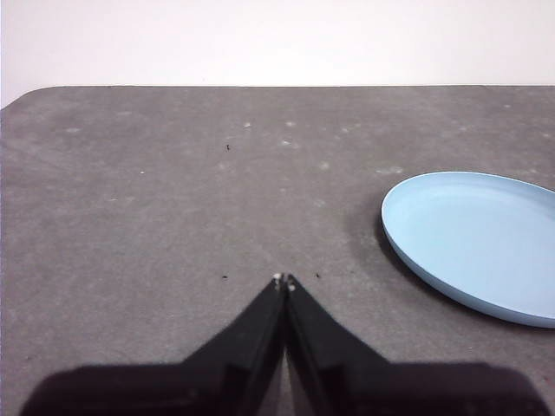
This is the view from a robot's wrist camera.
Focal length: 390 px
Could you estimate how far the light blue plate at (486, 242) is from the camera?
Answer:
34.8 centimetres
